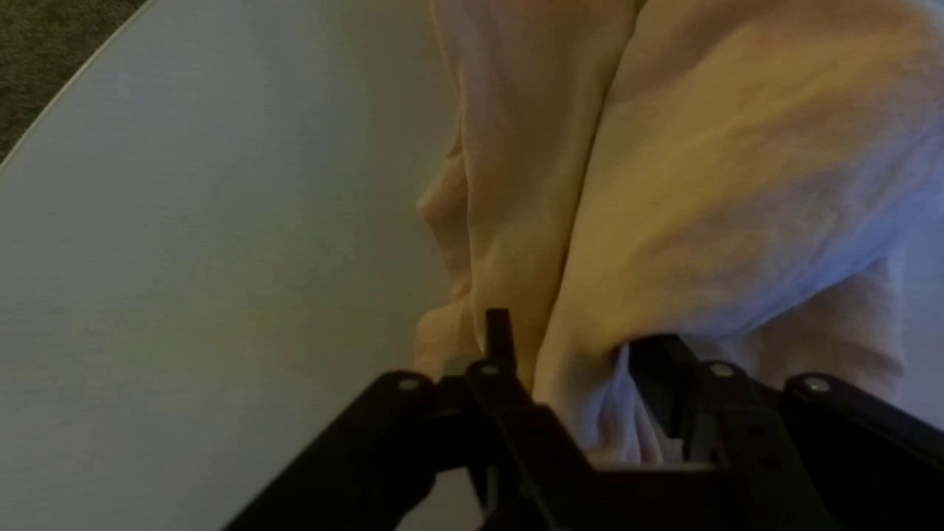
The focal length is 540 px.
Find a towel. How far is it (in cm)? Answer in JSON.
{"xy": [683, 190], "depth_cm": 15.8}
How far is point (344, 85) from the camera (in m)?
0.22
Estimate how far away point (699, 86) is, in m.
0.17
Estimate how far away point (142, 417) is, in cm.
28.3
